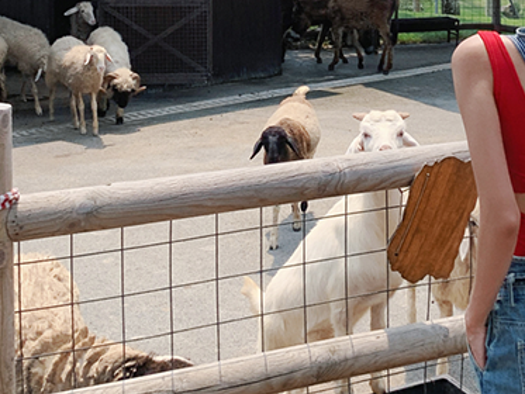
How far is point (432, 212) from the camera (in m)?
3.24
